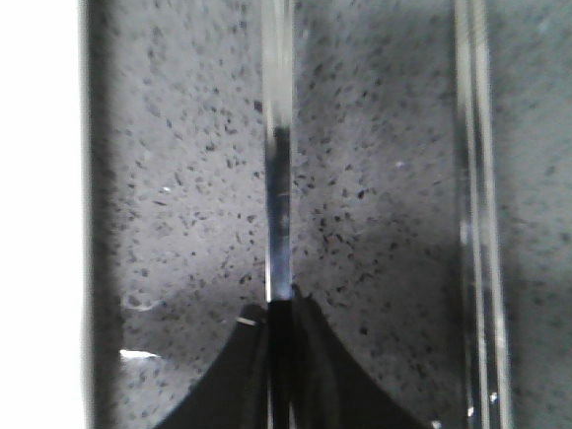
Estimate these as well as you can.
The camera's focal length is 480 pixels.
> What distance separates the point at [86, 247] from the camera, in mm?
About 139 millimetres
> What's the camera's distance to the point at [305, 306], in mm?
About 111 millimetres
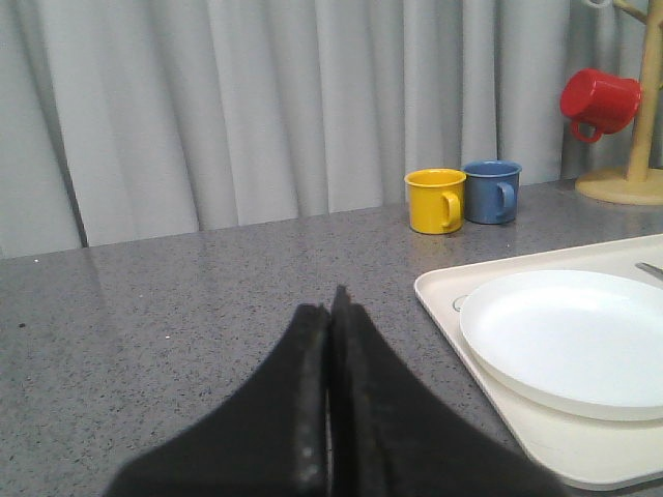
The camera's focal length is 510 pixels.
> What distance separates the point at [29, 75] from the camera, in mm?
About 651 millimetres
> What's the camera's distance to the point at [105, 247], in mm?
About 728 millimetres
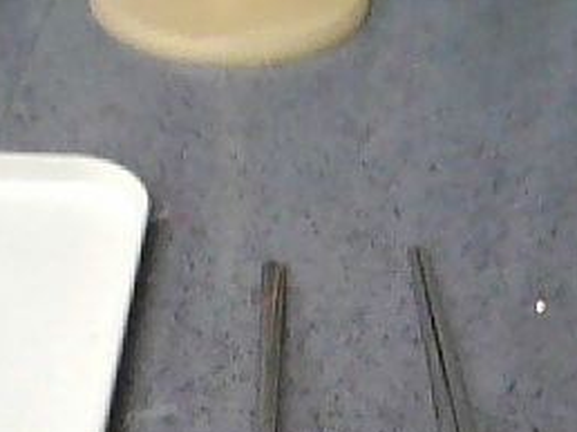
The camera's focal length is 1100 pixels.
> What distance separates the point at [70, 301] from the camera, in mm?
About 407 millimetres
> What's the camera's distance to the point at [336, 144], in mm?
About 496 millimetres
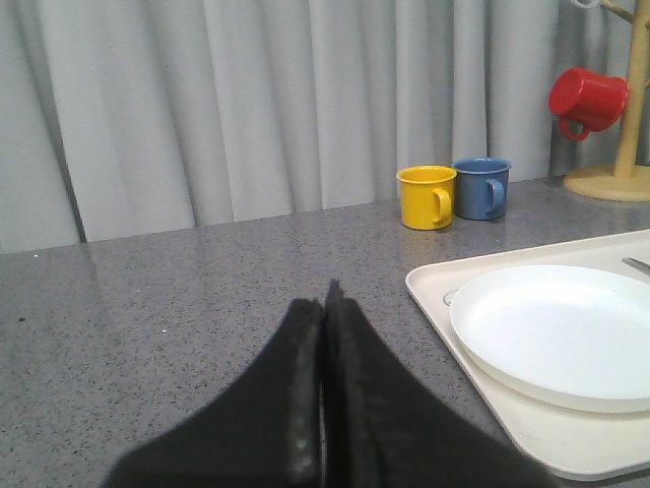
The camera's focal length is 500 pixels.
> What distance separates the point at [141, 338] from the camera, in mm?
About 475 millimetres
> What's the camera's distance to the point at [117, 218], in mm?
About 721 millimetres
